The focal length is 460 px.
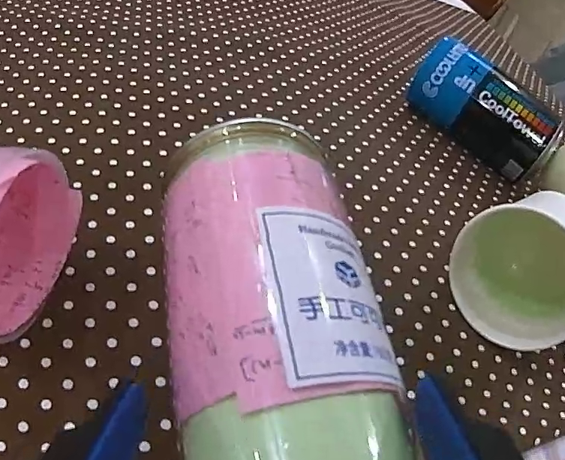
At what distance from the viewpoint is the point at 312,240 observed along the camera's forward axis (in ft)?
0.431

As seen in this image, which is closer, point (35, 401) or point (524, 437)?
point (35, 401)

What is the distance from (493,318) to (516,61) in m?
0.504

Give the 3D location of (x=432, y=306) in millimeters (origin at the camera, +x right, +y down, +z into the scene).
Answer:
(77, 38, 225)

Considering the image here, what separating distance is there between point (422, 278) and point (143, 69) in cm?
21.7

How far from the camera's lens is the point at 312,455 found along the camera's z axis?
0.094 meters

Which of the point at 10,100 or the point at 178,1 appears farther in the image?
the point at 178,1

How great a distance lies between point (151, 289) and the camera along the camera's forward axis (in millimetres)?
185

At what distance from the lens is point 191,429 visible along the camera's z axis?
0.108 metres

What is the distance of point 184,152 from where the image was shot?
16.1 cm

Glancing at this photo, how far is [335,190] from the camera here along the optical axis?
0.530 ft

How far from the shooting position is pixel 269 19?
38.7 cm

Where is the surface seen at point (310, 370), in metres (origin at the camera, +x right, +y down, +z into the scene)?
(0.007, 0.033, 0.106)

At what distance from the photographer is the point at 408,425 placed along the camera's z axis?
0.363ft

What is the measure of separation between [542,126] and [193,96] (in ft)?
0.787

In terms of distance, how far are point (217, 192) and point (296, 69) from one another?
22.6cm

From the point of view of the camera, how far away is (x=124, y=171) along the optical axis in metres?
0.222

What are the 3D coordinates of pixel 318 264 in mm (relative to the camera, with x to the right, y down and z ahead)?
(10, 10, 126)

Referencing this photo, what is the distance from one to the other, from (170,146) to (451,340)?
0.582 feet

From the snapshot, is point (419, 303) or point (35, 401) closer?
point (35, 401)

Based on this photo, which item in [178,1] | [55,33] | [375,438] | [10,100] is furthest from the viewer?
[178,1]

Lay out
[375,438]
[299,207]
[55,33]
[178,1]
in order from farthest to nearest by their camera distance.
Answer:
[178,1] → [55,33] → [299,207] → [375,438]

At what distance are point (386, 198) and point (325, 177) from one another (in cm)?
11.8
